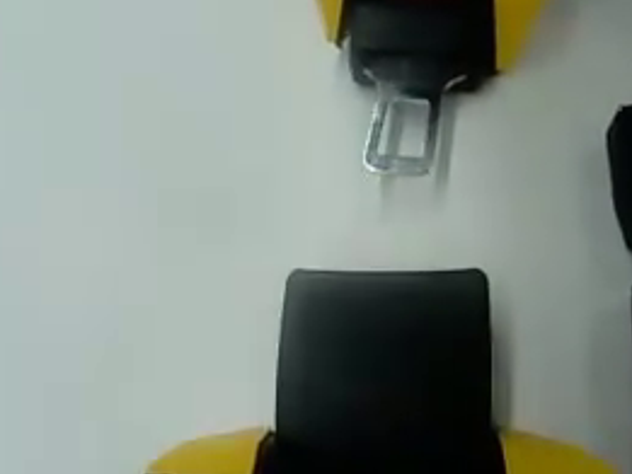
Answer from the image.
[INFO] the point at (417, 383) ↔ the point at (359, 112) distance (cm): 10.5
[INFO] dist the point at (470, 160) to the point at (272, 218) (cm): 6.6
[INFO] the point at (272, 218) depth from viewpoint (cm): 16.3
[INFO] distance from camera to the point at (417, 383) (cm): 10.1
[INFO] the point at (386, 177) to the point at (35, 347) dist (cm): 13.6
